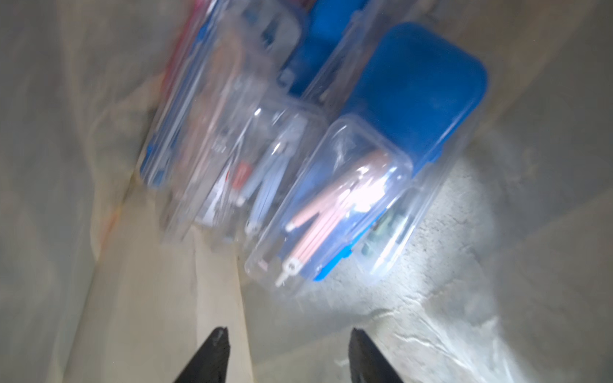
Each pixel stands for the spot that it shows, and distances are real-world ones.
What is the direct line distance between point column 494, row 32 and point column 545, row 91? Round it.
4 centimeters

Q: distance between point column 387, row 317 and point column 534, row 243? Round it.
12 centimeters

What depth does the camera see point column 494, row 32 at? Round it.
15 centimeters

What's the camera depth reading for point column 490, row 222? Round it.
17 centimeters

